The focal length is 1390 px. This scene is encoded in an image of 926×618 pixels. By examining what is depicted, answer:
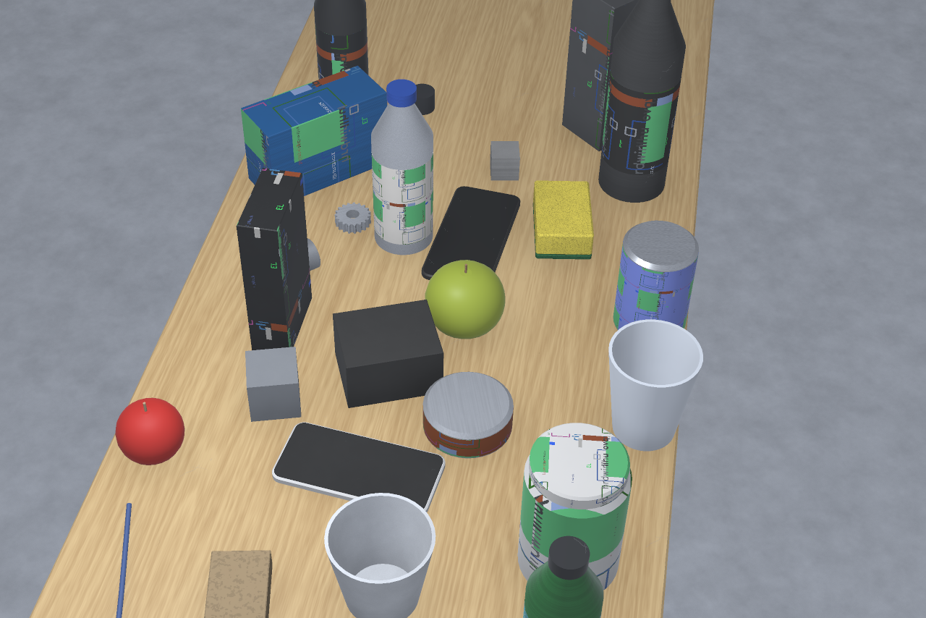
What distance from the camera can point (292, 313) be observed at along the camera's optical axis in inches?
54.12

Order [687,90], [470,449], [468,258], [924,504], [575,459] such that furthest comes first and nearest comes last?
[924,504] → [687,90] → [468,258] → [470,449] → [575,459]

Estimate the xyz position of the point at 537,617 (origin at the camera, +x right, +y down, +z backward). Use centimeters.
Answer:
(5.6, 23.1, -104.5)

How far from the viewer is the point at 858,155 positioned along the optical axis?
9.250 ft

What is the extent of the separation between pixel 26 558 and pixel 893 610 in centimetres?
128.5

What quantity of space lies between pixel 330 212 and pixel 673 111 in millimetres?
391

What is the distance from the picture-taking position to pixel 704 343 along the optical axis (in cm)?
243.0

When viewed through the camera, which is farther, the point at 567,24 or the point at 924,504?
the point at 924,504

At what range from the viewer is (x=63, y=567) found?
120.5cm

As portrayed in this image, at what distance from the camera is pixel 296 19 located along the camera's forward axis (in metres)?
3.14

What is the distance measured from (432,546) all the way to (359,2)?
28.08 inches

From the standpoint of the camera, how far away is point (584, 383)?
4.498ft

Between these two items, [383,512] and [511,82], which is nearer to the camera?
[383,512]

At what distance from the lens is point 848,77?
301.6 centimetres

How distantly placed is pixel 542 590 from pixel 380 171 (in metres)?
0.55

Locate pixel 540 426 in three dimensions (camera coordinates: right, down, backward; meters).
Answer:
(0.074, 0.112, -1.330)

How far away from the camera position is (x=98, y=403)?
7.560ft

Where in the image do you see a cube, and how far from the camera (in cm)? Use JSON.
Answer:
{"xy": [273, 383], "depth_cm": 129.9}
